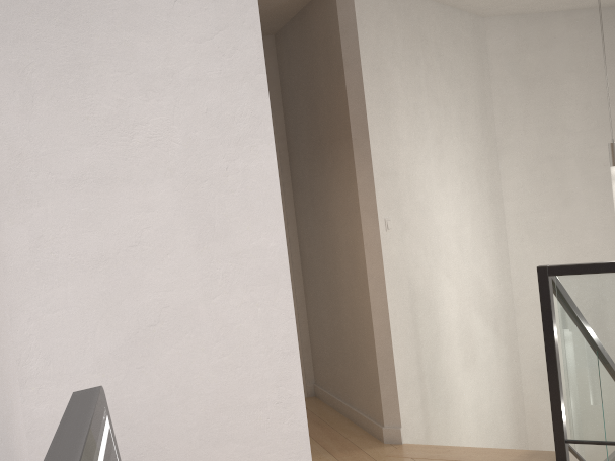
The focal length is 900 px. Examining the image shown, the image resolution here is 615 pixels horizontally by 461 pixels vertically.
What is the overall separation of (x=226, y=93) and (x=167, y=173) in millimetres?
214

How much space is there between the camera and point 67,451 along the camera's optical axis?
29.3 inches

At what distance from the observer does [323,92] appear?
5638 mm

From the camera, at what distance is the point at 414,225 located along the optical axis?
5.62m

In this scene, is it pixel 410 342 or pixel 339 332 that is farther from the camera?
pixel 339 332

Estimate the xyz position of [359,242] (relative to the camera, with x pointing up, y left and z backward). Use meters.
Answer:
(-0.07, -0.30, -5.31)

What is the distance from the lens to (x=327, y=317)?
20.3 feet

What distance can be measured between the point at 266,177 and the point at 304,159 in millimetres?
4323

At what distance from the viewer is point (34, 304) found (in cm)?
182

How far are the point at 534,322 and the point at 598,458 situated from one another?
2091 mm

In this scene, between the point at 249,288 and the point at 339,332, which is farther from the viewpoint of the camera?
the point at 339,332

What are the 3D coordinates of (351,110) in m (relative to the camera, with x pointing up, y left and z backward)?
(0.68, -0.25, -5.20)

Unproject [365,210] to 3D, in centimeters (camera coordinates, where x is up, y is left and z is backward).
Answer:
(12, -33, -522)

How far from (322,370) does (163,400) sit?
15.2 ft

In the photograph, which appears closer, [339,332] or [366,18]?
[366,18]

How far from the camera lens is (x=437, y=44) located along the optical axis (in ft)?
20.3

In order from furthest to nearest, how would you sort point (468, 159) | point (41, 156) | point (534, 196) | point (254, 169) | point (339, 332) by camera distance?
point (534, 196) → point (468, 159) → point (339, 332) → point (254, 169) → point (41, 156)

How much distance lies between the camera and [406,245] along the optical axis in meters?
5.49

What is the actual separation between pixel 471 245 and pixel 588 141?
159 cm

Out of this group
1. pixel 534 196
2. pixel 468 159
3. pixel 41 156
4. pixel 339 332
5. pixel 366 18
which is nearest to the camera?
pixel 41 156

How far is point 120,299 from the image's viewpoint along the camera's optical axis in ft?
6.14

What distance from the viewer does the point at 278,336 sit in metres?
1.96

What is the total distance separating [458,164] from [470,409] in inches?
66.6
